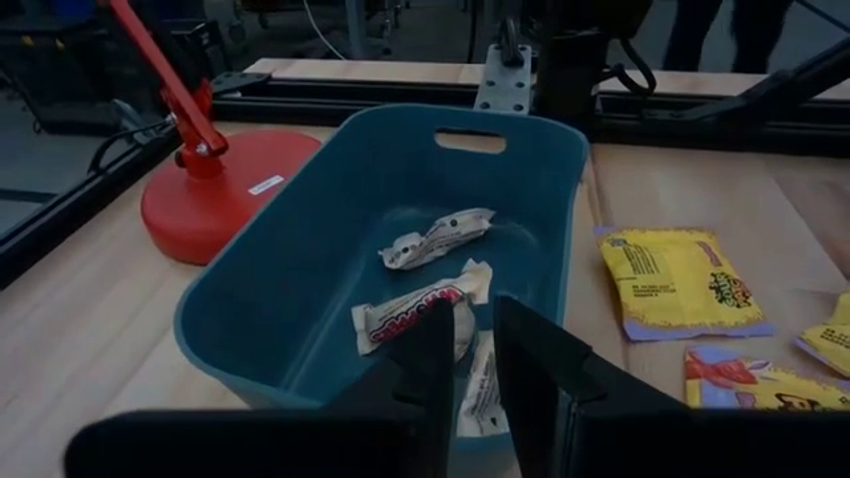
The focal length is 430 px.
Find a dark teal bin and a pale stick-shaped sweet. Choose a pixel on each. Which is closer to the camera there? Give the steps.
Dark teal bin: pixel (306, 252), depth ≈ 23.1 cm
Pale stick-shaped sweet: pixel (480, 385), depth ≈ 19.3 cm
Comparison: 19.3 < 23.1
Closer to the camera: pale stick-shaped sweet
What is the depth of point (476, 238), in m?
0.29
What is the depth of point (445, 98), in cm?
43.5
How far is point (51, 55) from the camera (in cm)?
201.2
